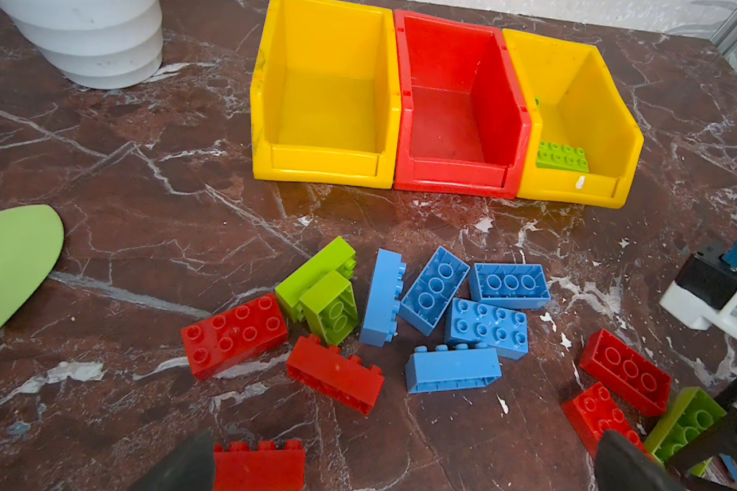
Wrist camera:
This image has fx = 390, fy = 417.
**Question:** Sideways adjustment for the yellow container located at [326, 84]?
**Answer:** left by 80 millimeters

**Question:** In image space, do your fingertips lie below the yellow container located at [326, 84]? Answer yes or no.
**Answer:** yes

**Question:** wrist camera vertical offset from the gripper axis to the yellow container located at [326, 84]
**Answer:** up by 36 millimeters

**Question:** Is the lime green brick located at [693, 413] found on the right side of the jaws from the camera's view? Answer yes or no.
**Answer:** yes

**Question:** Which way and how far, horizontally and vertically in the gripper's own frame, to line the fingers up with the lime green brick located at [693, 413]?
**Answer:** right by 226 millimeters / down by 159 millimeters

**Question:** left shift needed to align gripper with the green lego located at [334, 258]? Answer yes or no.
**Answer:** yes

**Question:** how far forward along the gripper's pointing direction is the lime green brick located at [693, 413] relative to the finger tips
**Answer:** 144 millimeters

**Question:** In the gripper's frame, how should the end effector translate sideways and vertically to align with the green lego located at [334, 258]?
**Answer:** left by 50 millimeters / down by 60 millimeters

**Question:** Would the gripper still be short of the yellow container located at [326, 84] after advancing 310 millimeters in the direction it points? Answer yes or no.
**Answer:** yes

